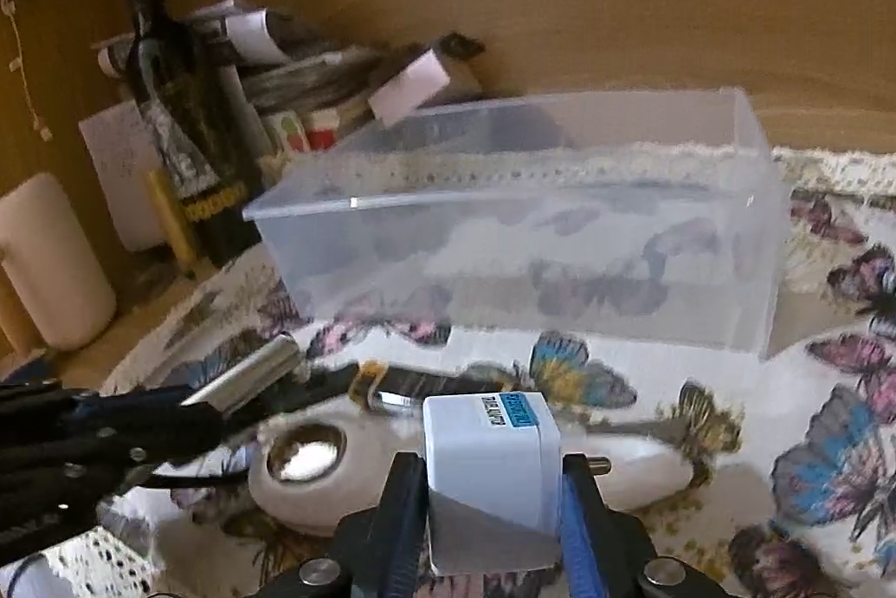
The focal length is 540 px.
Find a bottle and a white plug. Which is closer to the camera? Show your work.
Bottle: at (180, 106), depth ≈ 33.0 cm
White plug: at (492, 478), depth ≈ 11.0 cm
Comparison: 11.0 < 33.0
Answer: white plug
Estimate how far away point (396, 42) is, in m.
0.439
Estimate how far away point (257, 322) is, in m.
0.312
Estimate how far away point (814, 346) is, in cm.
20.5
